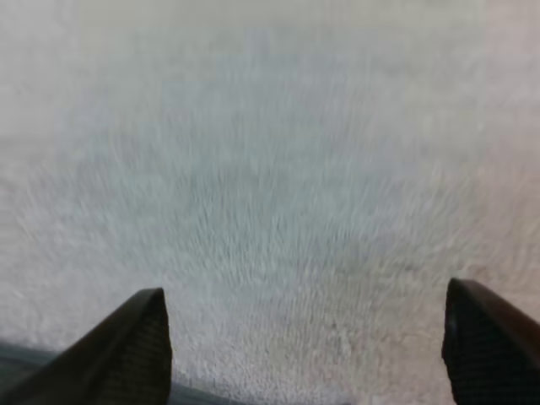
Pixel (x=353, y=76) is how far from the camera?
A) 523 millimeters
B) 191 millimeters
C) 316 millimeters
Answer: C
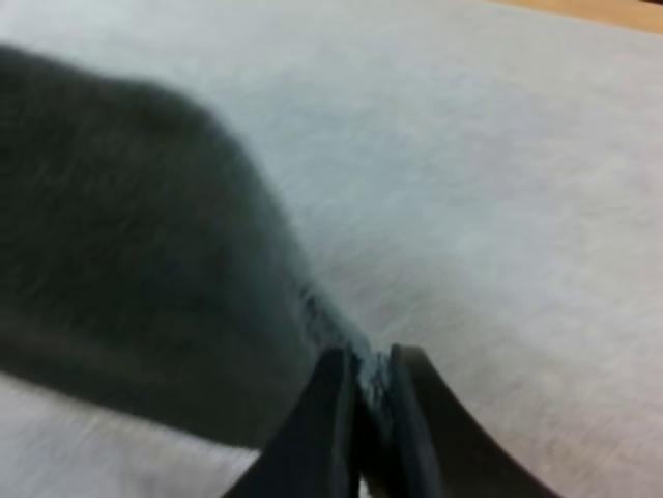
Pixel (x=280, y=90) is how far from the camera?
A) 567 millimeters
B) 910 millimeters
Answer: A
